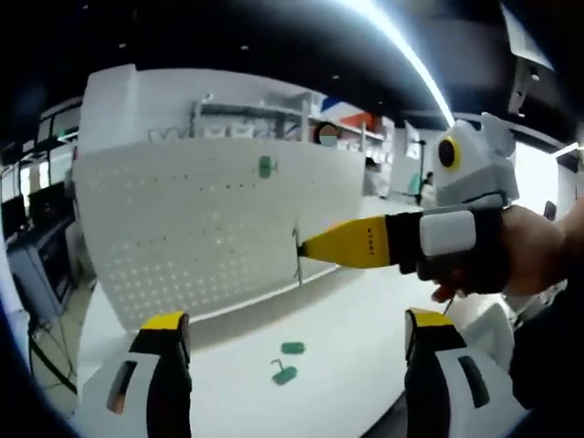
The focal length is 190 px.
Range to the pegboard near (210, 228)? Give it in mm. About 334 millimetres.
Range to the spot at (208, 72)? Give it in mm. About 1978 millimetres.
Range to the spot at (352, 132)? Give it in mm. About 3344 millimetres.
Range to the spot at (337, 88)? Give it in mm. About 3019 millimetres.
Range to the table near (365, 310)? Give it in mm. About 421 millimetres.
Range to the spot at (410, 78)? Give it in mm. About 2263 millimetres.
